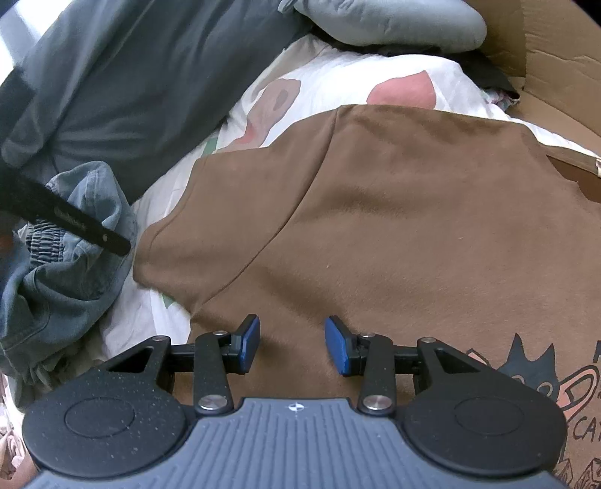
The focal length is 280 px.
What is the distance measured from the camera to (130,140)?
349 millimetres

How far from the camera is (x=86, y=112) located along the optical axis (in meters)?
0.291

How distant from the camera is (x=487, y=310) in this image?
128mm

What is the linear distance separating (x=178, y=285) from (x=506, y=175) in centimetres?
28.8

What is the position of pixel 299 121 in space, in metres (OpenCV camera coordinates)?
(0.002, -0.142, 0.276)

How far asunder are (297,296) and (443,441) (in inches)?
5.50

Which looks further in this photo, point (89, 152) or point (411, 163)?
point (89, 152)

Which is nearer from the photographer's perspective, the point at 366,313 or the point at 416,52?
the point at 366,313

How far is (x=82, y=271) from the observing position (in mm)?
223

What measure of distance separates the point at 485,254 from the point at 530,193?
7.9cm

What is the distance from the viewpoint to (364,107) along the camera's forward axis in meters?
0.242

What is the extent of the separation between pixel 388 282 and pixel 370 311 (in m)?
0.022

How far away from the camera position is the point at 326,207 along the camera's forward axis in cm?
21.2

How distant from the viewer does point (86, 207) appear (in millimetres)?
259

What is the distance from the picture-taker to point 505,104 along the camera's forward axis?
0.875 feet

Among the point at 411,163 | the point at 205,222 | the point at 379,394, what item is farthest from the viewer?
the point at 205,222

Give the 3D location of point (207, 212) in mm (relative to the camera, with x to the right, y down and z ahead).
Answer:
(-88, -40, 259)

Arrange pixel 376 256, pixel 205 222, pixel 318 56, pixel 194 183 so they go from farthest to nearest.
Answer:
pixel 318 56
pixel 194 183
pixel 205 222
pixel 376 256

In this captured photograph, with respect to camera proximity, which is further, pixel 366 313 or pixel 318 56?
pixel 318 56

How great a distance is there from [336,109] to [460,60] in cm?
21.9

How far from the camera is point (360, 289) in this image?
165 mm

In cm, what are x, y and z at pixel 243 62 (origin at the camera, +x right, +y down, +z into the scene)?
(-7.9, -28.2, 33.4)

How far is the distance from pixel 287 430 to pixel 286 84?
15.03 inches
